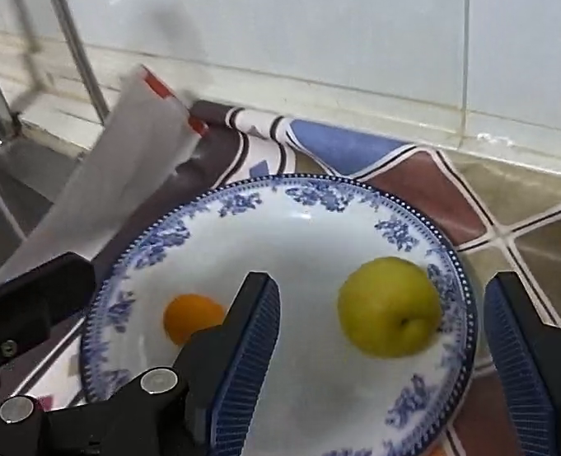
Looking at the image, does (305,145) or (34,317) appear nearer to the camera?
(34,317)

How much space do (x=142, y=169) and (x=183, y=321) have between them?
14.3cm

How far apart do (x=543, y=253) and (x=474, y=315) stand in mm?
64

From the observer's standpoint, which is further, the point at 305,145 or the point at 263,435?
the point at 305,145

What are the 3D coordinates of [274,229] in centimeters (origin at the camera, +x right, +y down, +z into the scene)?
(-0.4, 0.1, 32.4)

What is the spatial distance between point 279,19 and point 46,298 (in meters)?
0.247

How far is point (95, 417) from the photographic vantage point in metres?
0.081

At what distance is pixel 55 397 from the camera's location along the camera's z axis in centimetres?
27.3

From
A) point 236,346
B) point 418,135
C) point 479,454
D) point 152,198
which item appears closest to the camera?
point 236,346

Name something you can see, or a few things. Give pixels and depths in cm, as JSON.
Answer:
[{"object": "small orange", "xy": [191, 316], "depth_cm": 26.6}, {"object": "yellow-green fruit", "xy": [389, 306], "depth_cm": 22.5}, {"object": "white sheet", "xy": [111, 174], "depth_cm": 34.3}]

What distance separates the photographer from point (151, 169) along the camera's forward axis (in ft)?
1.217

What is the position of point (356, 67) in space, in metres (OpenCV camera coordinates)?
(0.046, -0.101, 0.306)

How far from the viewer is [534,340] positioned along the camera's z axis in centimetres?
8.1

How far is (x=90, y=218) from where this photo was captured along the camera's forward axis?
0.342 metres

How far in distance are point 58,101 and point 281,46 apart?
326mm

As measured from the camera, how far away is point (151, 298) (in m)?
0.303

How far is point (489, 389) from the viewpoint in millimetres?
227

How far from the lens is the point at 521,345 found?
0.081 m
